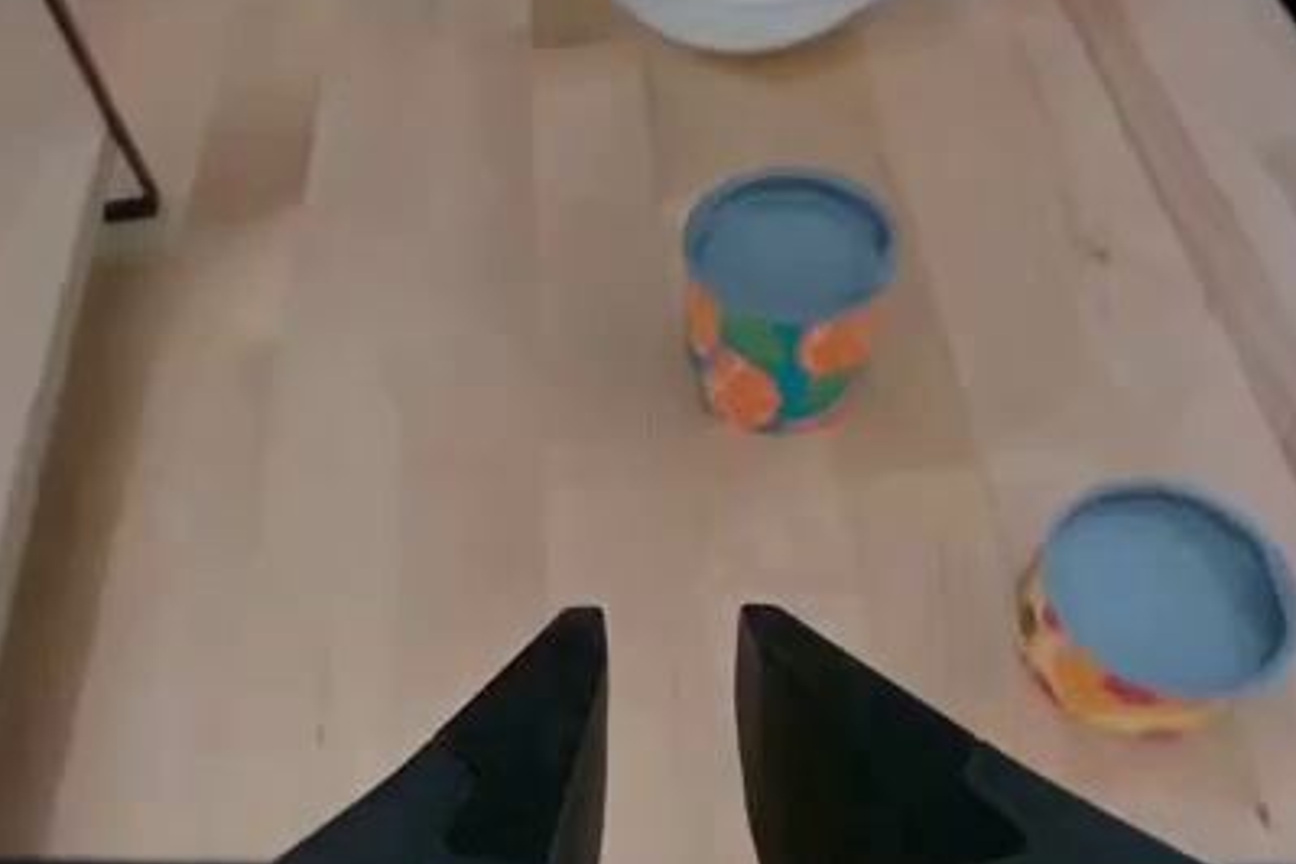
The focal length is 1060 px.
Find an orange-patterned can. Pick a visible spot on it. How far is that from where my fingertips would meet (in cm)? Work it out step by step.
Where the fingertips would meet: pixel (665, 647), depth: about 11.0 cm
Orange-patterned can: pixel (1161, 599), depth: about 28.1 cm
Forward = object depth - fingertip depth = 28.1 - 11.0 = 17.1 cm
Right of the fingertips: about 14.9 cm
Down from the fingertips: about 1.7 cm
Straight-line distance = sqrt(forward^2 + right^2 + down^2) = sqrt(17.1^2 + 14.9^2 + 1.7^2) = 22.7 cm
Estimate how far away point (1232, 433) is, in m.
0.336
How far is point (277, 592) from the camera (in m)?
0.325
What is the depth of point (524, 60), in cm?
46.0
